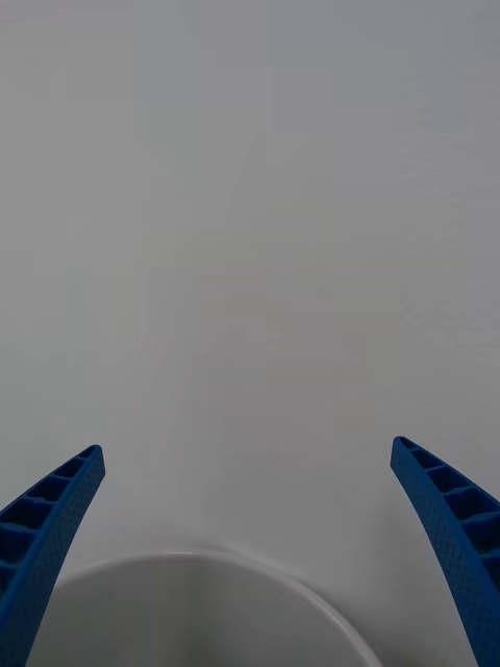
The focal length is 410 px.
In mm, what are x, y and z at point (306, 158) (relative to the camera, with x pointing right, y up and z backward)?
(27, 82, -190)

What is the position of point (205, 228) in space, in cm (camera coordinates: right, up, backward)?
(-2.2, 5.5, -21.4)

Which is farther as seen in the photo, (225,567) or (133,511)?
(133,511)

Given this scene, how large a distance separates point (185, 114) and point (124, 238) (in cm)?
7.5

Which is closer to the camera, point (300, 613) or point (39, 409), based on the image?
point (300, 613)

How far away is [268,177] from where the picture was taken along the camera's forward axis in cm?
19.8

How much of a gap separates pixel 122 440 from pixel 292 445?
0.111m

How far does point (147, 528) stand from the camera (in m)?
0.255

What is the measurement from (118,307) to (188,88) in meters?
0.124

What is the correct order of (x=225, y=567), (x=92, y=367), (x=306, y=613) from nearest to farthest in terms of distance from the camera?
(x=306, y=613), (x=225, y=567), (x=92, y=367)

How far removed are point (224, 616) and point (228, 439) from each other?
9.5 cm

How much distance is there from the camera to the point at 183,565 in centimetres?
22.9

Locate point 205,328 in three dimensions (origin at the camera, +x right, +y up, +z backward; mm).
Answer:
(-23, 3, -218)

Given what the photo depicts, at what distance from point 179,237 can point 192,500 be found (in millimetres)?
150

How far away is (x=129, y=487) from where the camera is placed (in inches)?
10.16

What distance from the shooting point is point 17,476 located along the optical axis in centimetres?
29.5

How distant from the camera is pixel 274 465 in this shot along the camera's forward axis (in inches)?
8.19

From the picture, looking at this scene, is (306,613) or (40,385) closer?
(306,613)

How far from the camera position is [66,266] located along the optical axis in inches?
9.85

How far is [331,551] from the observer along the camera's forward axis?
0.656 ft

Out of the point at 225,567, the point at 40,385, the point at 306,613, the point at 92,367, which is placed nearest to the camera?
the point at 306,613

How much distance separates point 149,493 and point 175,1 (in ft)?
0.899

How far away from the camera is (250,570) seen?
220 mm
